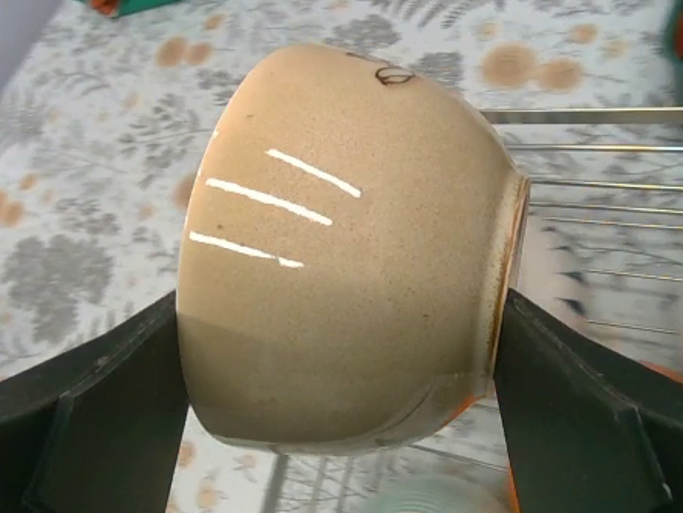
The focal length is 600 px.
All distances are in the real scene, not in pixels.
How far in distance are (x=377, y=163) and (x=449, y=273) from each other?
0.027m

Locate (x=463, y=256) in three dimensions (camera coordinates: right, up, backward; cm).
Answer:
(2.5, 0.0, -12.5)

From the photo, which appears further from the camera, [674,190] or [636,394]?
[674,190]

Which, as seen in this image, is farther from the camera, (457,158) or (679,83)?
(679,83)

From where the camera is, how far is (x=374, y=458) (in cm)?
39.0

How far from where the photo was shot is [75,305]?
1.809 ft

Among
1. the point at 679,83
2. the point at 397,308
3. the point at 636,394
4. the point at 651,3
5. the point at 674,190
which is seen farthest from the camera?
the point at 651,3

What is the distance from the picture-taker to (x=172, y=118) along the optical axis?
58.3cm

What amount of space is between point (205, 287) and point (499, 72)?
1.255 ft

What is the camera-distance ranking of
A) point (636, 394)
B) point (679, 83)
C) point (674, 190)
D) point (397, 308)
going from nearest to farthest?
point (636, 394) → point (397, 308) → point (679, 83) → point (674, 190)

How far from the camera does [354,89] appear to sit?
0.134 meters

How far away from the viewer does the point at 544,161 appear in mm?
407

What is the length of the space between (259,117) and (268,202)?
20 millimetres

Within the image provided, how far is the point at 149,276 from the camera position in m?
0.525

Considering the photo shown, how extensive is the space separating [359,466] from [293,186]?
31.0cm

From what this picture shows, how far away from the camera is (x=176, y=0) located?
2.118 ft

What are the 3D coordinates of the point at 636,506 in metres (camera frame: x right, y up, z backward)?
(0.036, -0.030, -0.074)

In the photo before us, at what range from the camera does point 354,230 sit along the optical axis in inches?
4.76

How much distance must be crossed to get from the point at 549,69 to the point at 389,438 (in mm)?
370

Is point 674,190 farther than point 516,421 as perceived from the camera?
Yes

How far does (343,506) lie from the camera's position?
38.9 centimetres

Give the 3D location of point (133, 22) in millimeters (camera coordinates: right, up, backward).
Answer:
(-235, 265, -668)

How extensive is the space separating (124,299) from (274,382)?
440 mm
